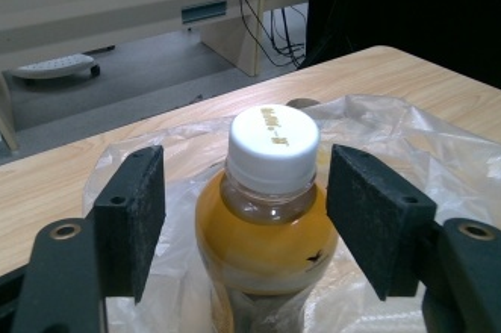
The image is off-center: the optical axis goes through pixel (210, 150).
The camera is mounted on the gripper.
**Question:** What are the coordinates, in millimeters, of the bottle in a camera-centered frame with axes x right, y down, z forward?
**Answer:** (19, 29, 113)

